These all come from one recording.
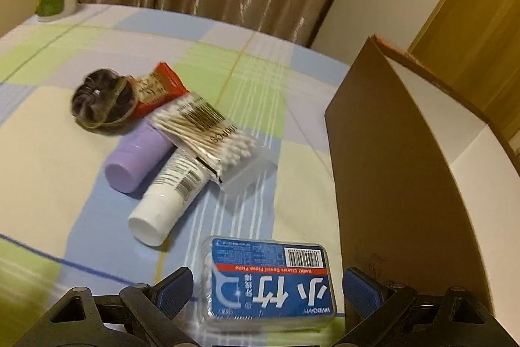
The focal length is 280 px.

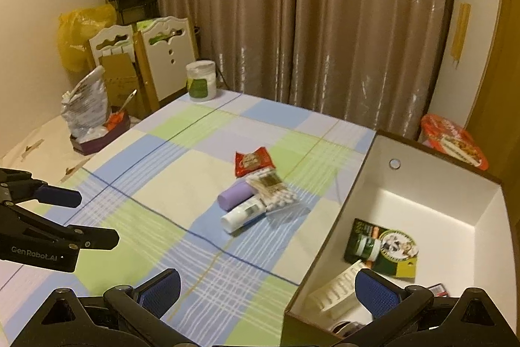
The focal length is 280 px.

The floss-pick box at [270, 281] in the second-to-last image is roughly 0.06 meters across.
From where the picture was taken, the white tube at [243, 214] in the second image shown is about 0.40 meters away.
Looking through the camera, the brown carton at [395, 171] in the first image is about 0.17 meters away.
